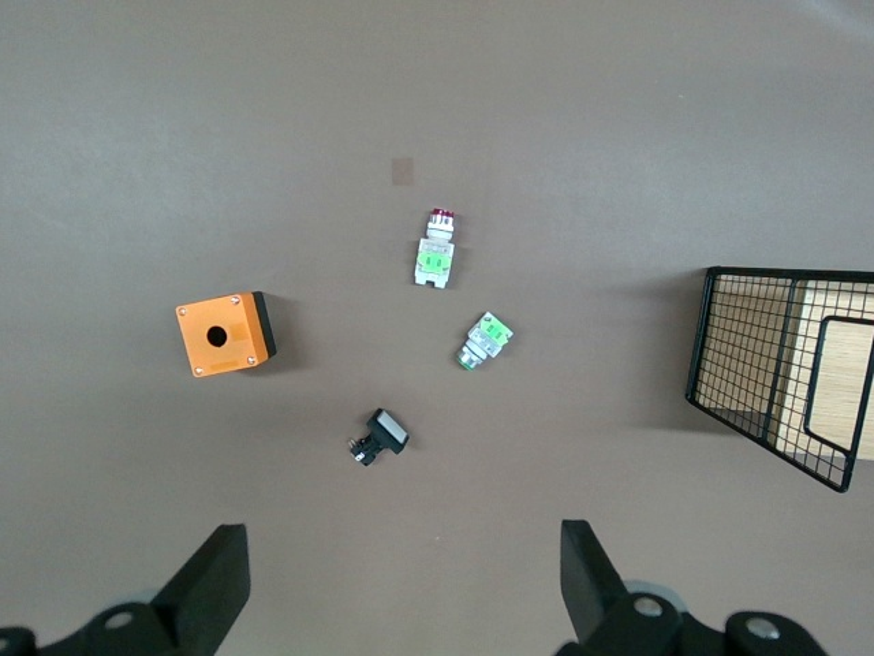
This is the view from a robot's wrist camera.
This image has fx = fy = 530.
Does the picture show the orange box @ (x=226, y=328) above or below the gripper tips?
Above.
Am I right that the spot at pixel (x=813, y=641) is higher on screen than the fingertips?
No.
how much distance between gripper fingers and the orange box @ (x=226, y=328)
44.5 cm.
